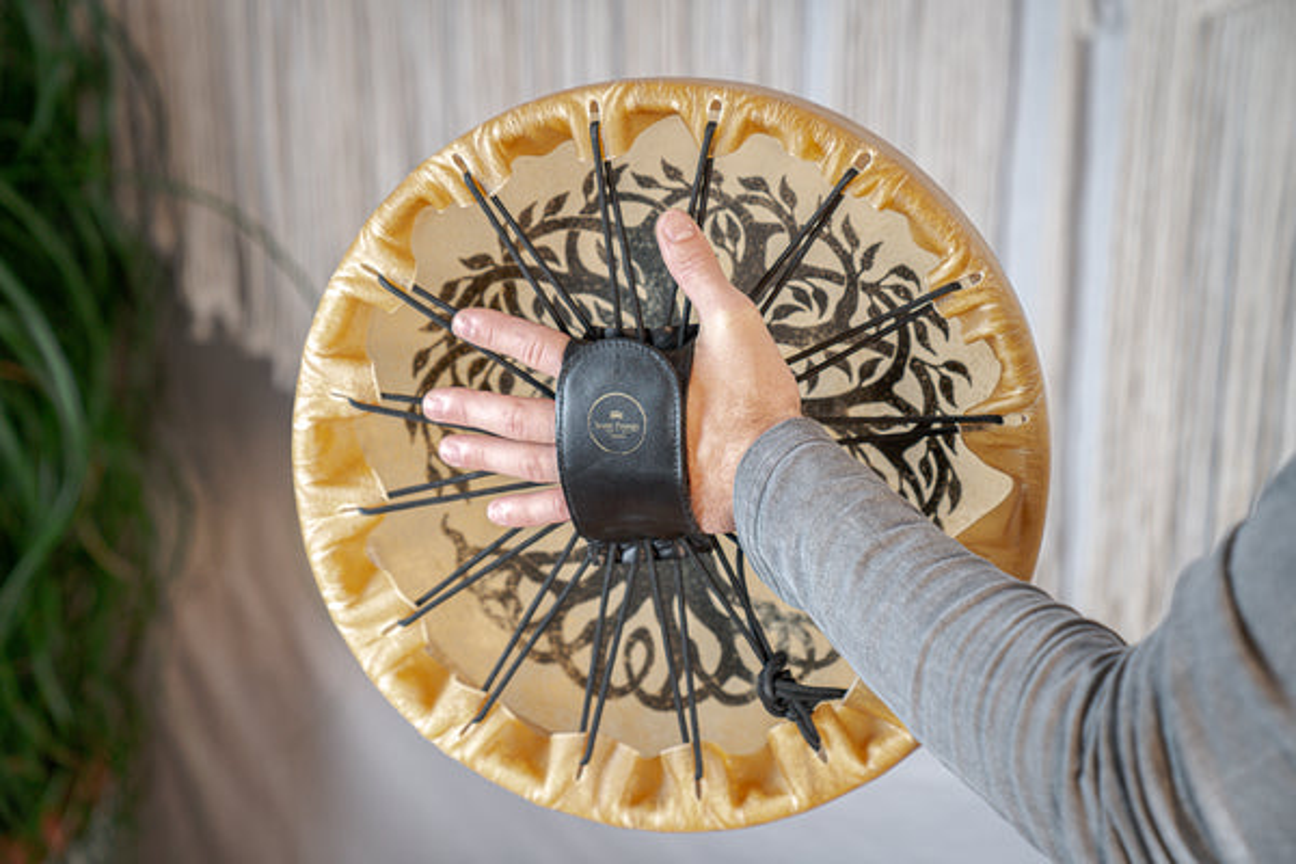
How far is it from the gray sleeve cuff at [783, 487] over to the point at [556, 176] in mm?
266 millimetres
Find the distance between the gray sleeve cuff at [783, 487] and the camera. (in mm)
493 millimetres
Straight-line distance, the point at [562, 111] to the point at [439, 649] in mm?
350 millimetres
